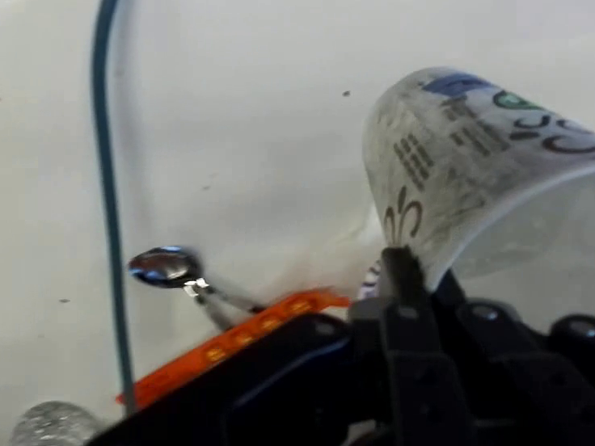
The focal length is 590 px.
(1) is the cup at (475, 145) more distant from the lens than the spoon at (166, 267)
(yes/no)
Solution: No.
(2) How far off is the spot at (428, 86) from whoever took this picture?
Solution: 22.2 centimeters.
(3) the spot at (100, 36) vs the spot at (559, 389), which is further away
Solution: The spot at (100, 36).
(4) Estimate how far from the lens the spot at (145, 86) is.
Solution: 36.7 centimeters.
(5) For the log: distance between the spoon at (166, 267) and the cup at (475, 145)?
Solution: 30.1 centimeters.
